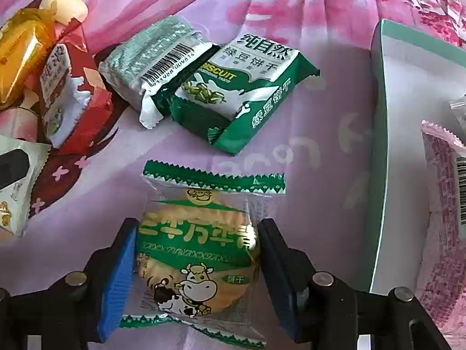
Question: where is the teal-rimmed white tray near [380, 120] relative to the dark green biscuit pack near [242, 97] in camera left/right, up/down, forward/back terms? Use mm.
Answer: right by 71 millimetres, then down by 10 millimetres, then back by 12 millimetres

Question: which direction does the pale green pack near [159, 64] need to be dragged to reach the dark green biscuit pack near [242, 97], right or left?
Answer: right

Question: Is the pale green pack near [159, 64] down or up from the teal-rimmed white tray near [380, 120], going by the image?
Answer: up

Question: Is the 21 millimetres opening of the gripper wide enough for the dark green biscuit pack near [242, 97]? True or false?
Answer: false

